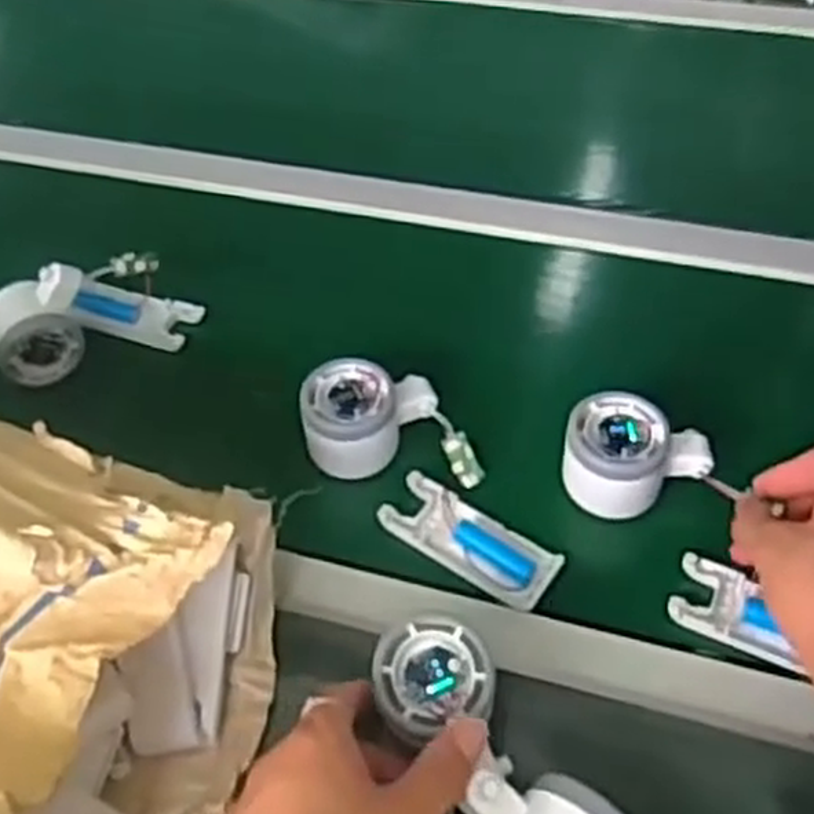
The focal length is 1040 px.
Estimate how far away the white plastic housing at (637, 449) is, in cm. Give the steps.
Edges: (561, 458), (714, 458)
Actual size: about 8.9 cm
Apparent size = 714 - 561 = 153 px
Depth = focal length * actual size / apparent size = 1040 * 8.9 / 153 = 60.5 cm
